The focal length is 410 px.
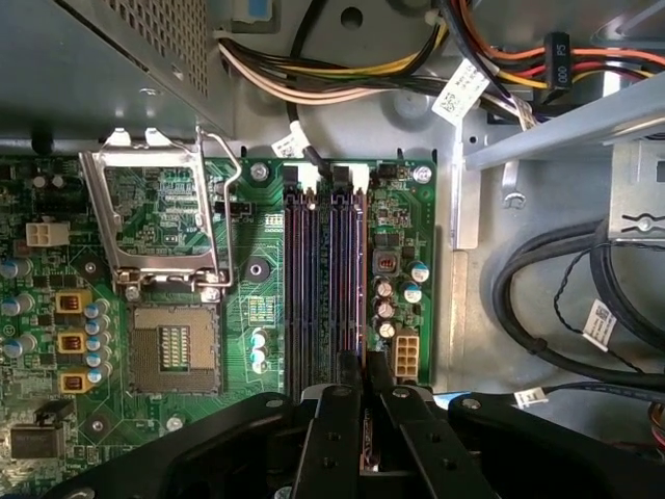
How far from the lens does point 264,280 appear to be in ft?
0.609

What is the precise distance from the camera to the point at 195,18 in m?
0.135

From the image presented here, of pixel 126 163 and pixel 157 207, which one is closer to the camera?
pixel 126 163

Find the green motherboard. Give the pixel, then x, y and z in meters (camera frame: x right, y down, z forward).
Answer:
(400, 222), at (0.030, -0.014, 0.185)

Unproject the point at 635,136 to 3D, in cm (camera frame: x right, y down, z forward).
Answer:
(10.0, -3.9, 13.5)

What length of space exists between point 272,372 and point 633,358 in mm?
178

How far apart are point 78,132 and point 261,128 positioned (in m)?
0.076

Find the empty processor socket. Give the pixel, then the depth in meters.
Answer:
(171, 344), 0.188 meters

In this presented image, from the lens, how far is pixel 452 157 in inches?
7.52

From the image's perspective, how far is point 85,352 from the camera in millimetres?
187

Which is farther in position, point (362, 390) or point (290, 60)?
point (290, 60)

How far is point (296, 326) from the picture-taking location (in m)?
0.183

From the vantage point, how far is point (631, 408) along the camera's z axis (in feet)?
0.677

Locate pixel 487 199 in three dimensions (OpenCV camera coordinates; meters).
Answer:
(0.075, -0.027, 0.198)

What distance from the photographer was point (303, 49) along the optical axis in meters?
0.185

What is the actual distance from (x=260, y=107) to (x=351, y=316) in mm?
104

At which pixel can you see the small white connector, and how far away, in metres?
(405, 357), 0.179 metres

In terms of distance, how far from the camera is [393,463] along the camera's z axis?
102 millimetres

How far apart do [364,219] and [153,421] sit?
0.136 m

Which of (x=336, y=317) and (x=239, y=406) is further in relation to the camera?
(x=336, y=317)
